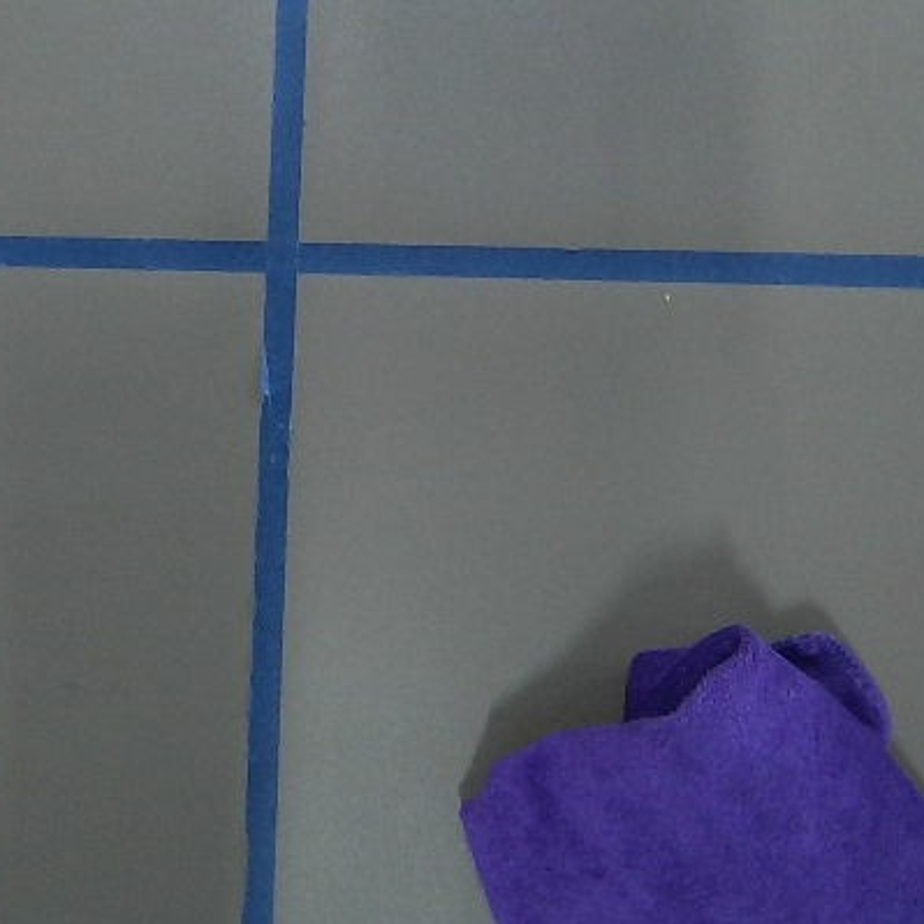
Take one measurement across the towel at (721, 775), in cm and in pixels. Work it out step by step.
Real size ≈ 12.0 cm
Edges: (492, 775), (906, 775)
Size in pixels = 906 - 492 = 414 px
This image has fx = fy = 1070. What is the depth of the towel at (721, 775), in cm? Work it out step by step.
Distance = focal length * real size / size in pixels = 1070 * 12.0 / 414 = 31.0 cm
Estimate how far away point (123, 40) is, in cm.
34.6
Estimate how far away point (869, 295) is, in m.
0.33
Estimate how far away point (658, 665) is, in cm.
32.0
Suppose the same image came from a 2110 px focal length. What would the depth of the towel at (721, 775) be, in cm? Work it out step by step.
Distance = focal length * real size / size in pixels = 2110 * 12.0 / 414 = 61.2 cm
